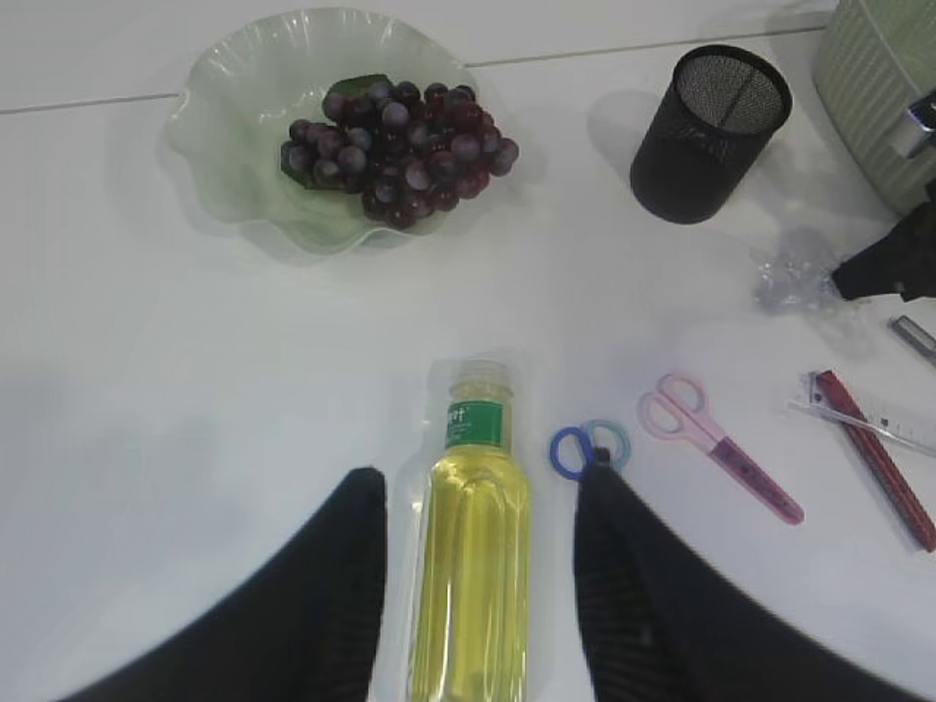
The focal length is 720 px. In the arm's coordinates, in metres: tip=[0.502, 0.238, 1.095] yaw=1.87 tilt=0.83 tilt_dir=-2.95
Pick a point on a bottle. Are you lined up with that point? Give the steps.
Bottle: at (470, 632)
Going straight down, the gripper lands at: (408, 637)
Gap right in the picture ≈ 0.033 m
Gap up in the picture ≈ 0.002 m
Picture right, in the arm's axes = (cos(yaw), sin(yaw)) = (cos(1.87), sin(1.87)) = (-0.295, 0.956)
Picture up, in the arm's axes = (-sin(yaw), cos(yaw)) = (-0.956, -0.295)
Move = gap right × picture right + gap up × picture up = 0.033 × (-0.295, 0.956) + 0.002 × (-0.956, -0.295) = (-0.012, 0.031) m
Target = tip + move = (0.502, 0.238) + (-0.012, 0.031) = (0.490, 0.269) m
Length of the move = √((-0.012)² + 0.031²) = 0.033 m
Lined up (within 0.02 m)? 0.033 ≥ 0.02, so no
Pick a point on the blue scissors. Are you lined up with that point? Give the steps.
Blue scissors: at (582, 432)
Going straight down, the gripper lands at: (408, 637)
Gap right in the picture ≈ 0.110 m
Gap up in the picture ≈ 0.126 m
Picture right, in the arm's axes = (cos(yaw), sin(yaw)) = (cos(1.87), sin(1.87)) = (-0.295, 0.956)
Picture up, in the arm's axes = (-sin(yaw), cos(yaw)) = (-0.956, -0.295)
Move = gap right × picture right + gap up × picture up = 0.110 × (-0.295, 0.956) + 0.126 × (-0.956, -0.295) = (-0.153, 0.068) m
Target = tip + move = (0.502, 0.238) + (-0.153, 0.068) = (0.349, 0.306) m
Length of the move = √((-0.153)² + 0.068²) = 0.167 m
Lined up (within 0.02 m)? 0.167 ≥ 0.02, so no
